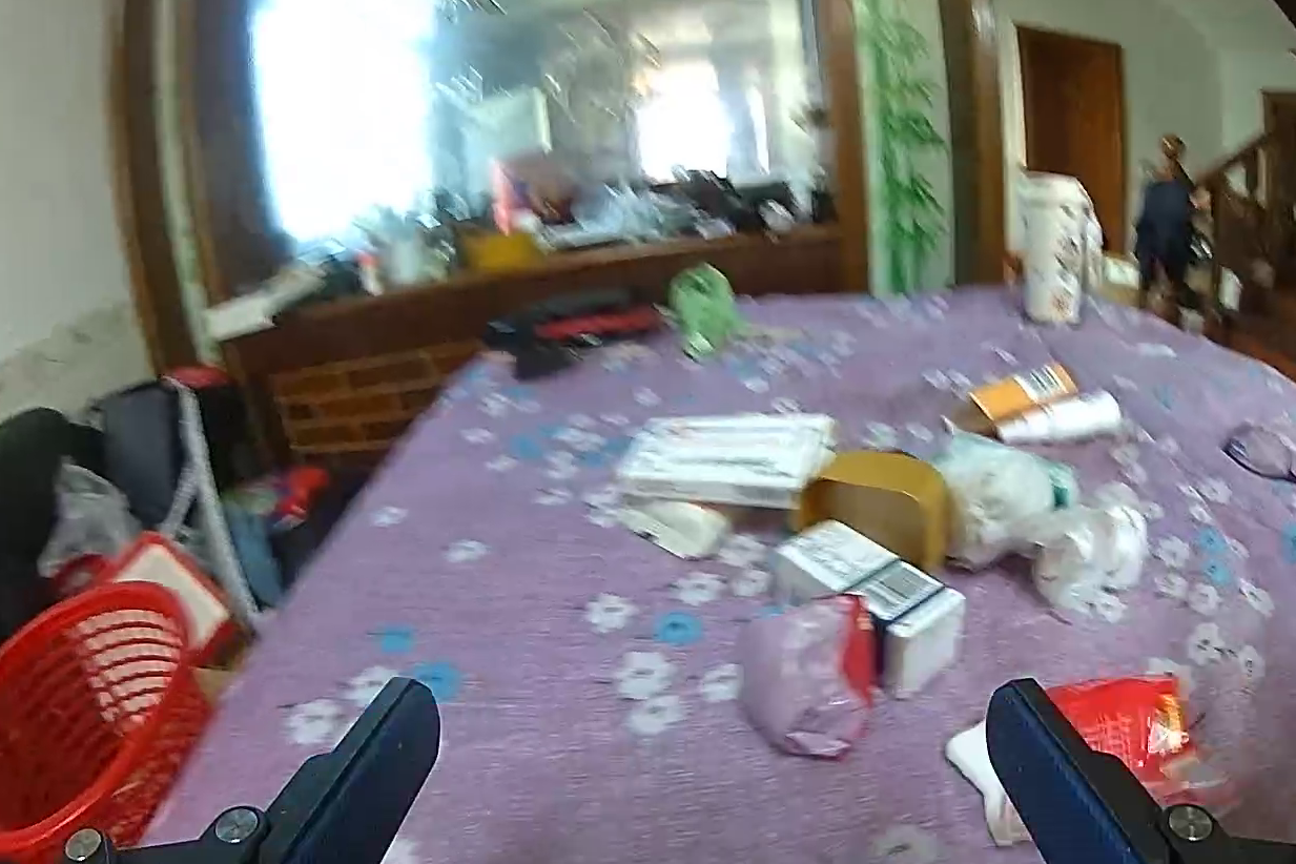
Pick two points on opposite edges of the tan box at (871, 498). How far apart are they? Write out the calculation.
Physical size ≈ 6.5 cm
Opposite edges: (811, 479), (952, 524)
Size in the image = √((952 - 811)² + (524 - 479)²) = 148 px
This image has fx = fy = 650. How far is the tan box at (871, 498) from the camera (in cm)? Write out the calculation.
Distance from the camera = focal length · physical size / size in the image = 650 · 6.5 / 148 = 28.5 cm
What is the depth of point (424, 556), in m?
0.357
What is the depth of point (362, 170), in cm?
104.4
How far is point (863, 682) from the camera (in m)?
0.210
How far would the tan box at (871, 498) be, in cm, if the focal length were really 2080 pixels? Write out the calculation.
Distance from the camera = focal length · physical size / size in the image = 2080 · 6.5 / 148 = 91.4 cm
